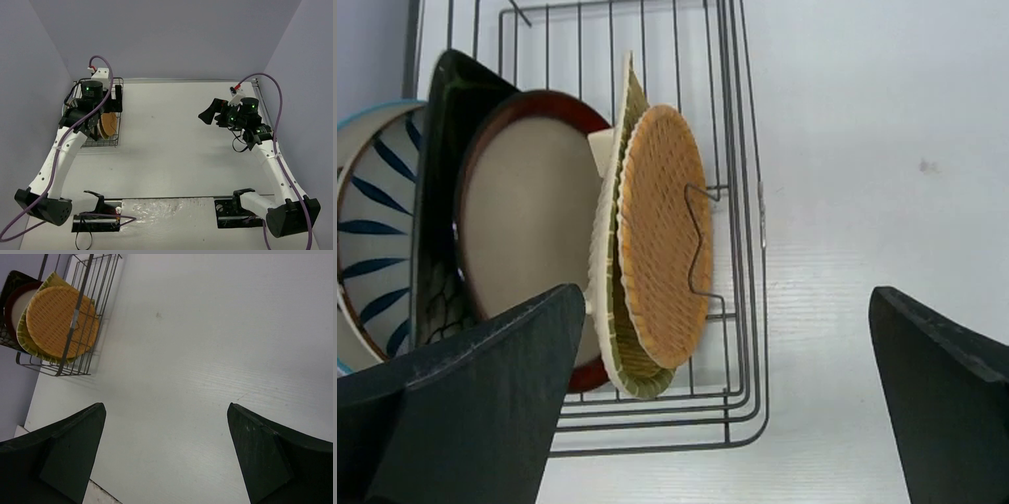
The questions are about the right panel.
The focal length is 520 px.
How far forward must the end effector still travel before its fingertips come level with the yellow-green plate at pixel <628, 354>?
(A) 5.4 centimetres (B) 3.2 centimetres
A
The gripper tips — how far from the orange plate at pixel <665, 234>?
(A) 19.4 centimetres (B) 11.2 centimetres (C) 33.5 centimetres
A
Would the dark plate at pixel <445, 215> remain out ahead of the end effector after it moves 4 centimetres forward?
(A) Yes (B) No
A
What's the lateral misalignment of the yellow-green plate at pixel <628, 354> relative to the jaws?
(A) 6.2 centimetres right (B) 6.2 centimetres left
B
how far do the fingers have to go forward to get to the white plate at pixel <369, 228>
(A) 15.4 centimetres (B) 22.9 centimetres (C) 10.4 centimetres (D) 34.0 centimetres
C
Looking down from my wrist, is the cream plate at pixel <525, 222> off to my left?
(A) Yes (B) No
A
